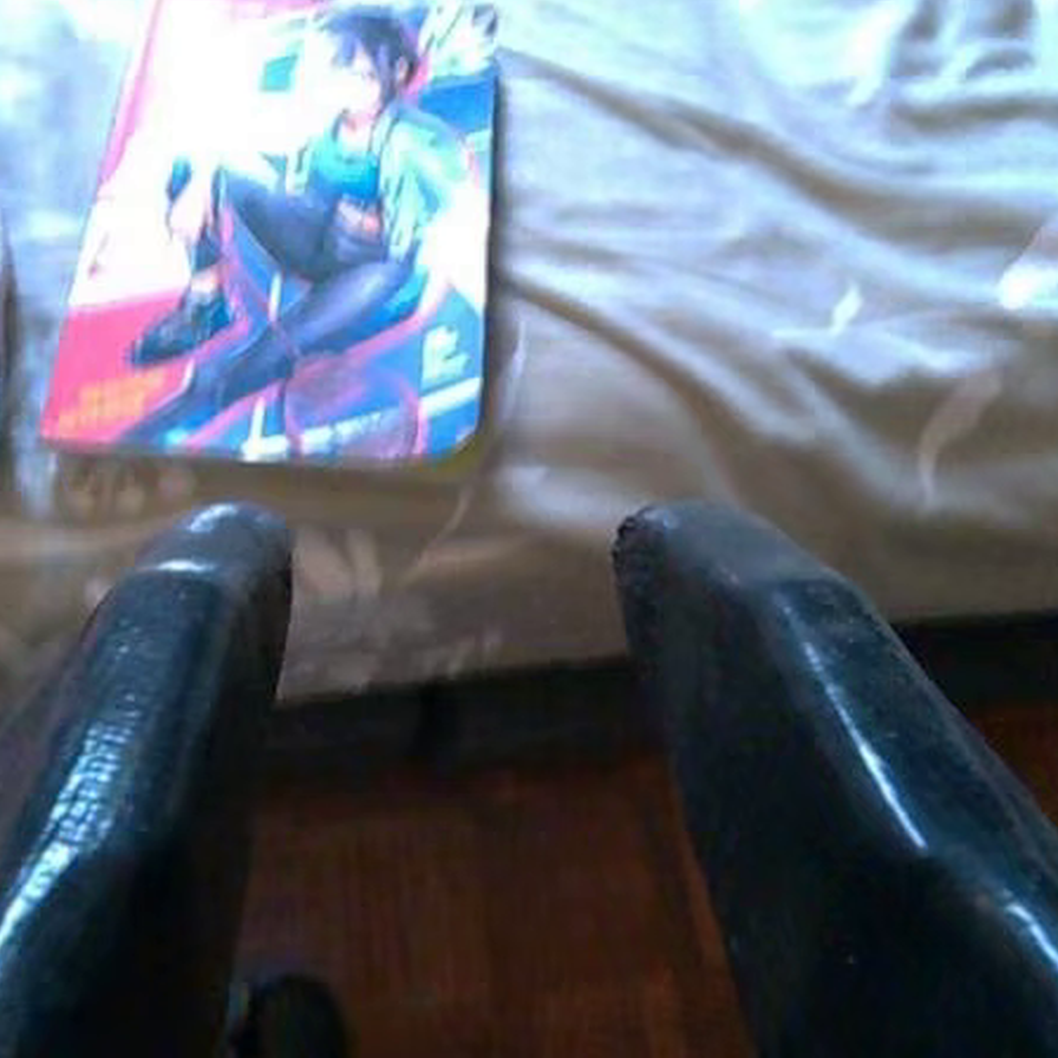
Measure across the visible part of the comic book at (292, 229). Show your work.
Actual size ≈ 14.5 cm
Opposite edges: (88, 220), (487, 239)
Size in the image = √((487 - 88)² + (239 - 220)²) = 399 px
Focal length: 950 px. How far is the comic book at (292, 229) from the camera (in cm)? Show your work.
Distance from the camera = focal length · actual size / size in the image = 950 · 14.5 / 399 = 34.5 cm
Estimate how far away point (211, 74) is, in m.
0.374
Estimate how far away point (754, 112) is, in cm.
40.3
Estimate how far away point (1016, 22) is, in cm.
43.8
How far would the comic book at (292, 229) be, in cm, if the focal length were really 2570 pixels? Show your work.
Distance from the camera = focal length · actual size / size in the image = 2570 · 14.5 / 399 = 93.4 cm
